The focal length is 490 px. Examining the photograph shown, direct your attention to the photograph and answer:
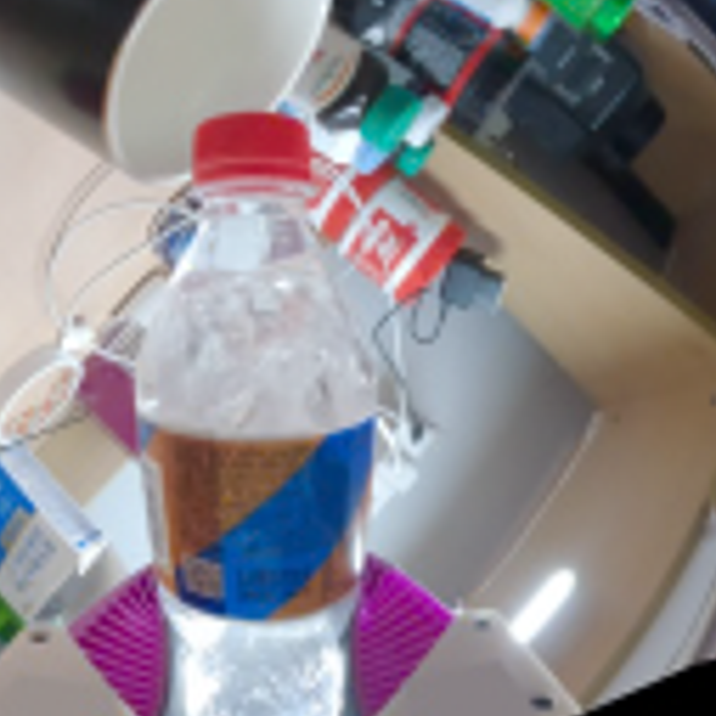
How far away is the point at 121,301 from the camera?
37.8 cm

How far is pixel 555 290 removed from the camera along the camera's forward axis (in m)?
0.48

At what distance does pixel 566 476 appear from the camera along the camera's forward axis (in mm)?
585

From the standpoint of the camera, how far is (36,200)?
209mm

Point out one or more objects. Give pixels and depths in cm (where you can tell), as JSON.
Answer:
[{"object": "white bowl", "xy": [222, 36], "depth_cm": 13.7}, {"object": "clear water bottle", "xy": [239, 436]}]

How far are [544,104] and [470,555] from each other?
0.58 m

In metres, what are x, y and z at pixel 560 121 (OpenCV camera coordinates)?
(0.249, -0.268, 0.489)

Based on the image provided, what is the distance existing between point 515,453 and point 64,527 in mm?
575

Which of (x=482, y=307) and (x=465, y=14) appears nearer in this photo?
(x=465, y=14)

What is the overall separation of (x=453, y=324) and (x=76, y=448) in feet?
1.67

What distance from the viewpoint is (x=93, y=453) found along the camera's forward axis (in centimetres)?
46.8

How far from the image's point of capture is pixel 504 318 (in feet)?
2.31

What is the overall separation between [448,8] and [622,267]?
0.26 m

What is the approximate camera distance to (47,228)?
23.3cm

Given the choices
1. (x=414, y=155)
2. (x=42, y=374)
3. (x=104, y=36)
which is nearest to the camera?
(x=104, y=36)

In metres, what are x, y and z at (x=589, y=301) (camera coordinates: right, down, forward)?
(0.236, -0.055, 0.455)

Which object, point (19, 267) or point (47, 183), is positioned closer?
point (47, 183)

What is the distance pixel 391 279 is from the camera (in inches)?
18.50
